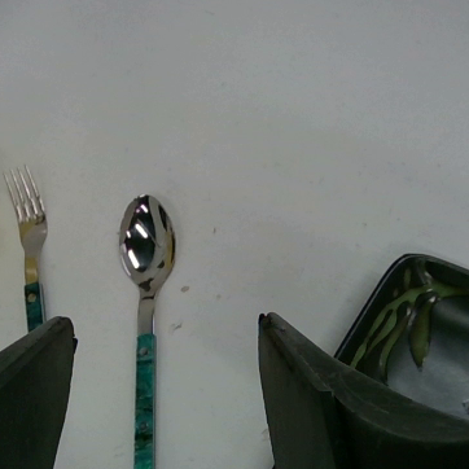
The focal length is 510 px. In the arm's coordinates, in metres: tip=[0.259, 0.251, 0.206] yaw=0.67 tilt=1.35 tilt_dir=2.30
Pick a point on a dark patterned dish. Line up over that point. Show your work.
Dark patterned dish: at (460, 342)
Where the gripper would land: (256, 425)
Gap right in the picture ≈ 0.116 m
Gap up in the picture ≈ 0.033 m
Picture right, in the arm's axes = (cos(yaw), sin(yaw)) = (cos(0.67), sin(0.67)) = (0.784, 0.621)
Picture up, in the arm's axes = (-sin(yaw), cos(yaw)) = (-0.621, 0.784)
Move = gap right × picture right + gap up × picture up = 0.116 × (0.784, 0.621) + 0.033 × (-0.621, 0.784) = (0.070, 0.098) m
Target = tip + move = (0.259, 0.251) + (0.070, 0.098) = (0.329, 0.349) m
Distance to move = √(0.070² + 0.098²) = 0.120 m
Lined up before the move (within 0.02 m)? 0.120 ≥ 0.02, so no
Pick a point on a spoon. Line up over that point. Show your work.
Spoon: at (147, 232)
Where the gripper would land: (256, 425)
Gap right in the picture ≈ -0.061 m
Gap up in the picture ≈ 0.125 m
Picture right, in the arm's axes = (cos(yaw), sin(yaw)) = (cos(0.67), sin(0.67)) = (0.784, 0.621)
Picture up, in the arm's axes = (-sin(yaw), cos(yaw)) = (-0.621, 0.784)
Move = gap right × picture right + gap up × picture up = -0.061 × (0.784, 0.621) + 0.125 × (-0.621, 0.784) = (-0.125, 0.060) m
Target = tip + move = (0.259, 0.251) + (-0.125, 0.060) = (0.134, 0.311) m
Distance to move = √((-0.125)² + 0.060²) = 0.139 m
Lined up before the move (within 0.02 m)? 0.139 ≥ 0.02, so no
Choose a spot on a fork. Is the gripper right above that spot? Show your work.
Fork: at (26, 198)
Where the gripper would land: (256, 425)
Gap right in the picture ≈ -0.171 m
Gap up in the picture ≈ 0.184 m
Picture right, in the arm's axes = (cos(yaw), sin(yaw)) = (cos(0.67), sin(0.67)) = (0.784, 0.621)
Picture up, in the arm's axes = (-sin(yaw), cos(yaw)) = (-0.621, 0.784)
Move = gap right × picture right + gap up × picture up = -0.171 × (0.784, 0.621) + 0.184 × (-0.621, 0.784) = (-0.248, 0.038) m
Target = tip + move = (0.259, 0.251) + (-0.248, 0.038) = (0.011, 0.289) m
Distance to move = √((-0.248)² + 0.038²) = 0.251 m
Lined up (within 0.02 m)? 0.251 ≥ 0.02, so no
